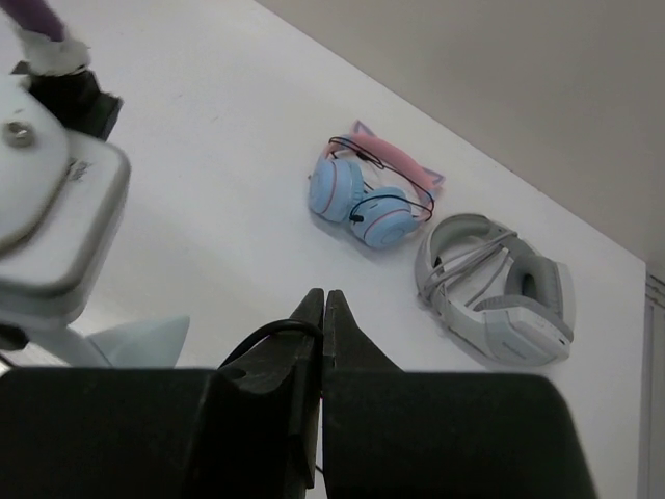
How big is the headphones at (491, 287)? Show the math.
Physical size ≈ 20.9 cm
Edges: (423, 243), (572, 340)
Size in pixels = √((572 - 423)² + (340 - 243)²) = 178 px
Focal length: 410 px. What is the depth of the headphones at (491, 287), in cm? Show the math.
Depth = focal length × physical size / size in pixels = 410 × 20.9 / 178 = 48.1 cm
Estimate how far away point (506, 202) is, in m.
0.701
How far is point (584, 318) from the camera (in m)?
0.612
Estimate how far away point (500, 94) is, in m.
0.675
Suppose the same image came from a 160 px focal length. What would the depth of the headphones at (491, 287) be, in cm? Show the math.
Depth = focal length × physical size / size in pixels = 160 × 20.9 / 178 = 18.8 cm
